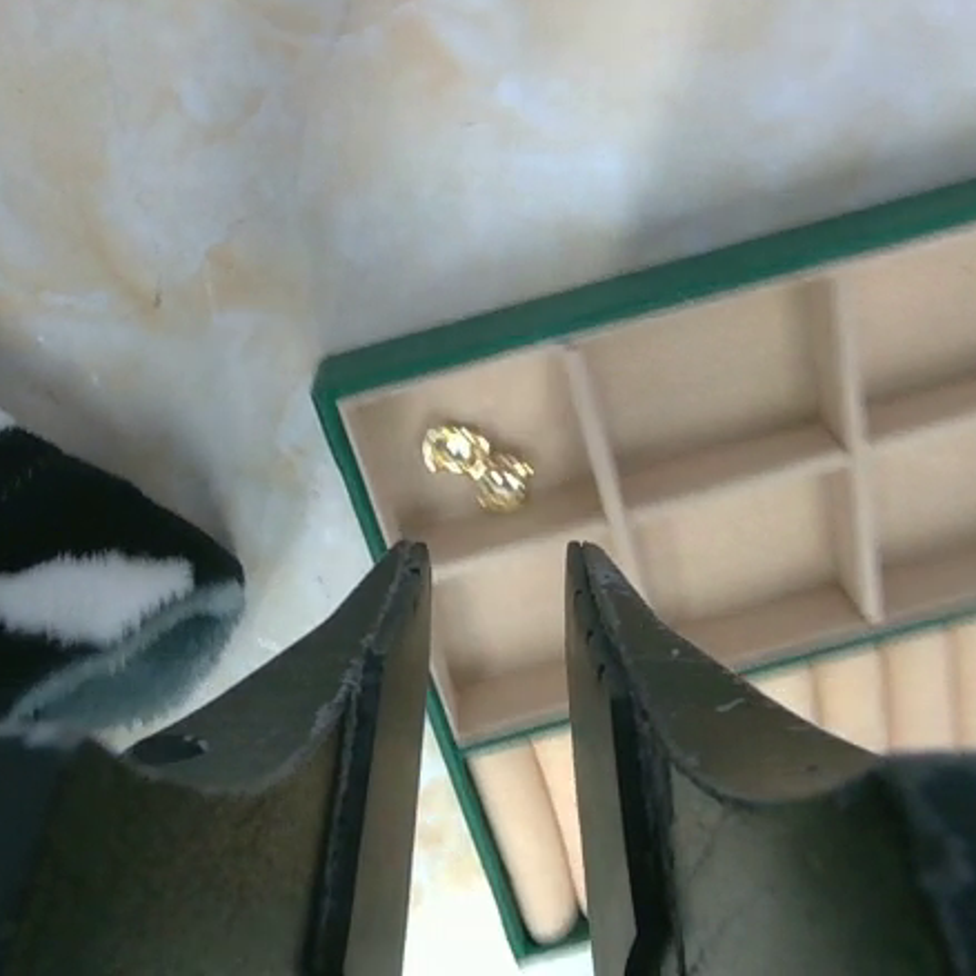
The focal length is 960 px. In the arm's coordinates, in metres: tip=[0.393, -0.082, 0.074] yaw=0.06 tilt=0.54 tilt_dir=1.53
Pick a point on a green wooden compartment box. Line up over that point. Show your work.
Green wooden compartment box: pixel (968, 441)
Spot straight below the gripper: (479, 442)
Gap right in the image: about 0.108 m
Gap up in the image: about -0.001 m
Image right, in the arm's axes = (cos(yaw), sin(yaw)) = (cos(0.06), sin(0.06)) = (0.998, 0.060)
Image up, in the arm's axes = (-sin(yaw), cos(yaw)) = (-0.060, 0.998)
Move = gap right * image right + gap up * image up = 0.108 * (0.998, 0.060) + (-0.001) * (-0.060, 0.998) = (0.108, 0.005) m
Target = tip + move = (0.393, -0.082) + (0.108, 0.005) = (0.501, -0.077) m
Distance to move = sqrt(0.108^2 + 0.005^2) = 0.108 m
Already lined up (within 0.02 m)? 0.108 >= 0.02, so no
